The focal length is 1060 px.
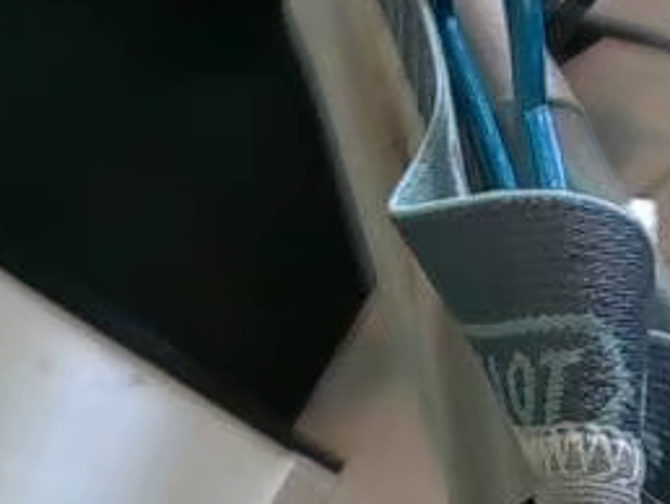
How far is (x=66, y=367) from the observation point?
3.892 feet

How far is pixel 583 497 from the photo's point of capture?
0.282 feet

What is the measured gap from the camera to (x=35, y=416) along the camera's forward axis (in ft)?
3.84

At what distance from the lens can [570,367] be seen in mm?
94

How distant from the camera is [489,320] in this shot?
3.92 inches

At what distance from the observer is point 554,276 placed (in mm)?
95

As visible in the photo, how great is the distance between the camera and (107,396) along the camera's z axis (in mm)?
1214
